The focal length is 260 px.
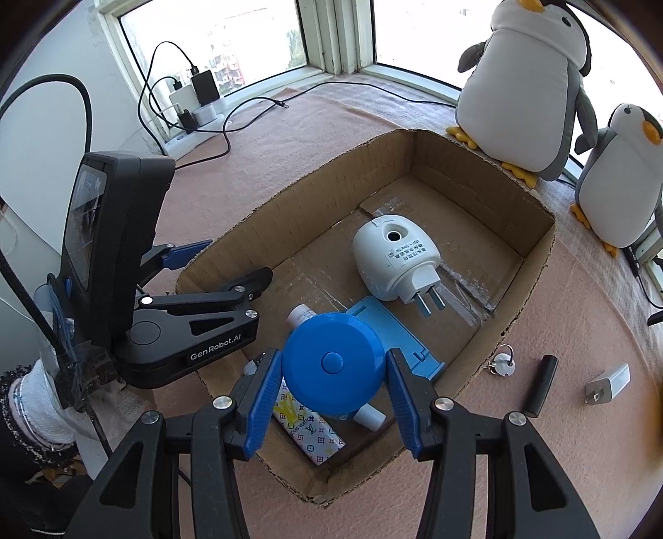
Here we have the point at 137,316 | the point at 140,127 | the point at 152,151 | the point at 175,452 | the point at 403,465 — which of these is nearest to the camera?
the point at 175,452

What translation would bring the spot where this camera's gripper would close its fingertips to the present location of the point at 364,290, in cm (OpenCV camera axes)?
(2.4, -3.5, 7.0)

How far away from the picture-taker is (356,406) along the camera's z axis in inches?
4.17

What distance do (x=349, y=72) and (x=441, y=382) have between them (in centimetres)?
62.9

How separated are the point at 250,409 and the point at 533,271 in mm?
188

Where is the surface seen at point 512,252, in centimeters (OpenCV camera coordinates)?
(17.2, -3.5, 19.9)

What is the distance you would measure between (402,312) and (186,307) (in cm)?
14.8

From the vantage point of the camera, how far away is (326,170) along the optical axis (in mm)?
188

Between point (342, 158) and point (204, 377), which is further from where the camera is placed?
point (342, 158)

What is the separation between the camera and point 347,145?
294 millimetres

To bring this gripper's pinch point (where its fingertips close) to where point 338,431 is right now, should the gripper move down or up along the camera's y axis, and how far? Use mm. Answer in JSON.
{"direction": "down", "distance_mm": 60}

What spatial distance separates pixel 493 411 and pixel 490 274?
0.115 meters

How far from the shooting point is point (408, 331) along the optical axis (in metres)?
0.176

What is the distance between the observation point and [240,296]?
0.155 m

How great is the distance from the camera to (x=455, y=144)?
0.186 meters

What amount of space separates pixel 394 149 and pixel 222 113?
1.171ft

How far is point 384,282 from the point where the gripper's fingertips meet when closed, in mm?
58

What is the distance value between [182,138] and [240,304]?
0.379 m

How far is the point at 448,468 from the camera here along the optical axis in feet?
0.161

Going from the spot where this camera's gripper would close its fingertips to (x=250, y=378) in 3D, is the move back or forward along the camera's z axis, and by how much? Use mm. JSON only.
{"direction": "back", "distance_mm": 35}

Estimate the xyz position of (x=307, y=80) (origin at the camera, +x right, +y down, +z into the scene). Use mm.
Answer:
(-56, -463, 430)

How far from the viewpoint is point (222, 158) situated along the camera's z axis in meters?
0.318

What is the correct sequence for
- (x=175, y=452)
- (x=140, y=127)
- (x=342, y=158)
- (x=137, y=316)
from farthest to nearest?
(x=140, y=127), (x=342, y=158), (x=137, y=316), (x=175, y=452)

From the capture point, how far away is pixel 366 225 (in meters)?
0.177

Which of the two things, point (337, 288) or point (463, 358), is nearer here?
point (463, 358)

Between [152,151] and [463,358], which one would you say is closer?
[463,358]

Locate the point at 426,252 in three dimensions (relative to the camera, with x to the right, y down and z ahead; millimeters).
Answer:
(58, -22, 149)
